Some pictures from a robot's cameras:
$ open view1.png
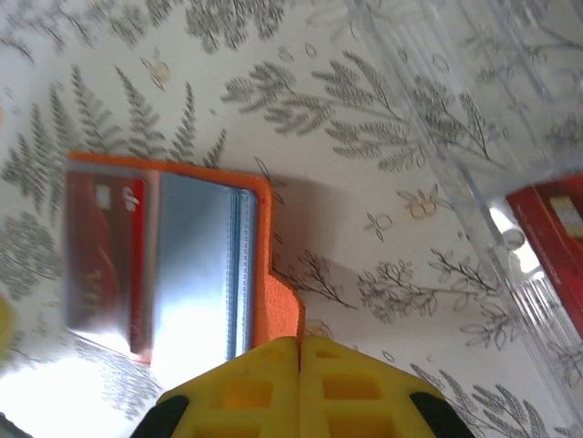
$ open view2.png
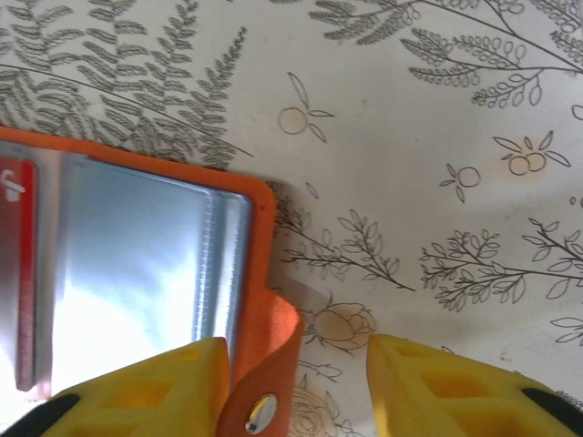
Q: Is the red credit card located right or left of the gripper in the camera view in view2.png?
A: left
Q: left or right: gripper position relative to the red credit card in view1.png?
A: right
